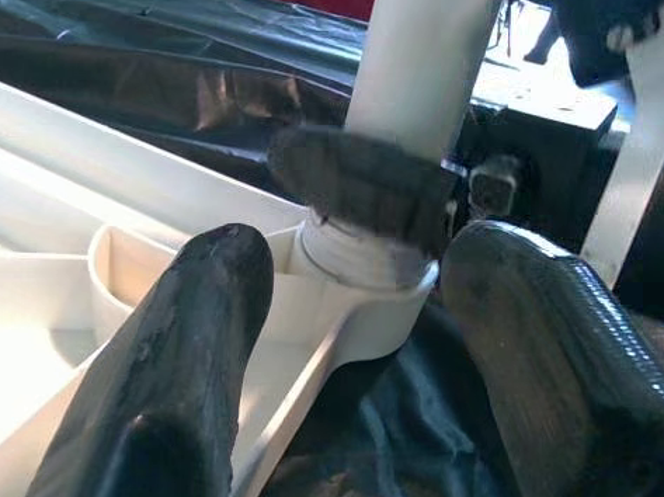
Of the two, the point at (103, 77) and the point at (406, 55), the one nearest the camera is the point at (406, 55).
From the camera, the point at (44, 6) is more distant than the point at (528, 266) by 13.4 in.
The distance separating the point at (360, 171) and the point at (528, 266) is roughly 3.5 in.
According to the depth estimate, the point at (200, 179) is 8.3 in from the camera.
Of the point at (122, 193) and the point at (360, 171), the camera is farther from the point at (122, 193).
